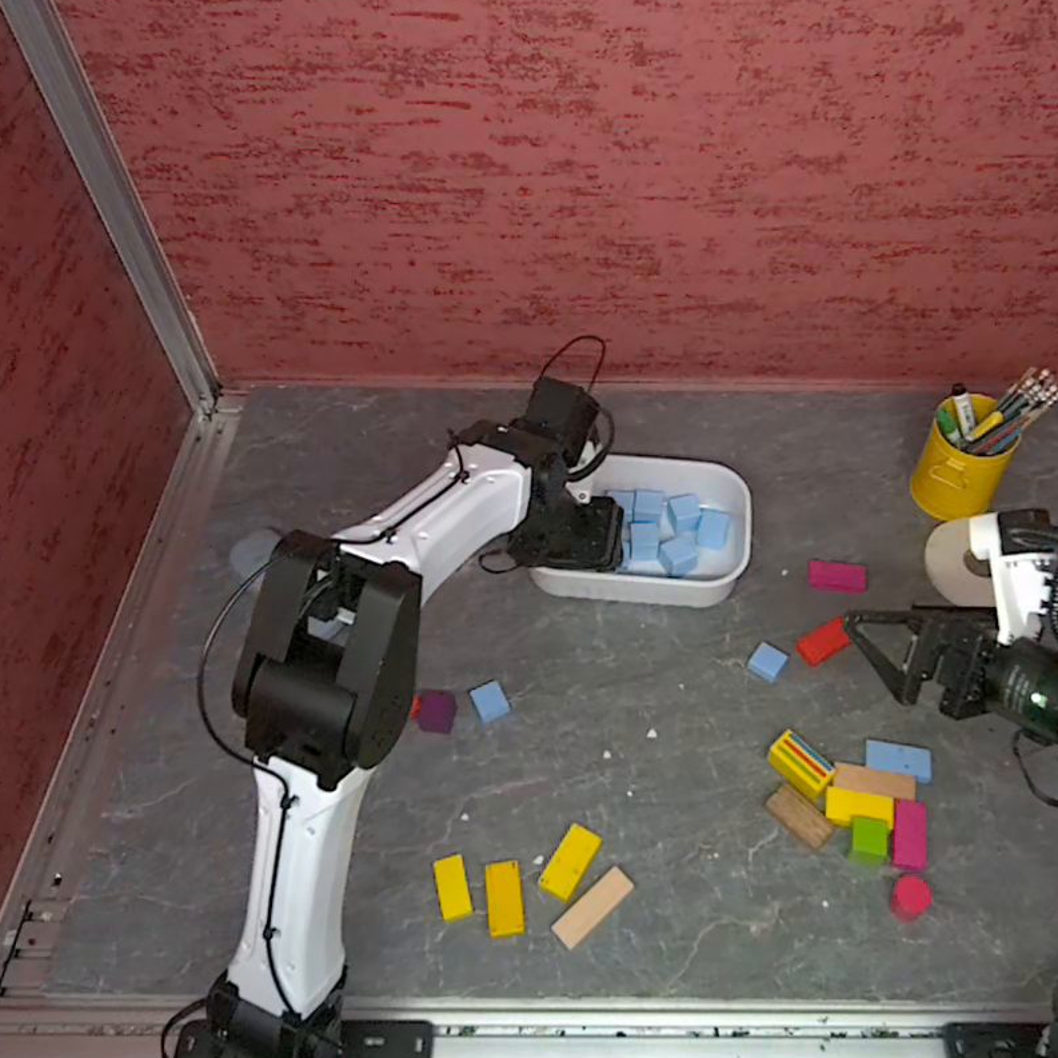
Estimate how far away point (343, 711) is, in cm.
56.8
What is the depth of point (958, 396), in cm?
105.9
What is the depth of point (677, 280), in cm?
112.2
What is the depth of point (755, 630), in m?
1.012
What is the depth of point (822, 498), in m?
1.133
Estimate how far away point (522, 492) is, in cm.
73.0
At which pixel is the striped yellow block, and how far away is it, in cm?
(791, 754), 90.2 cm
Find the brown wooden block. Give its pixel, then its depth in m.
(791, 806), 0.884 m
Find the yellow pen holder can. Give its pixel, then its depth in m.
(970, 446), 1.050 m
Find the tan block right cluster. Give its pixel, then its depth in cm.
(873, 783), 90.3 cm
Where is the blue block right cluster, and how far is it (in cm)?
(882, 757), 92.3 cm
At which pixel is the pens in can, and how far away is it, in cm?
(982, 426), 102.6 cm
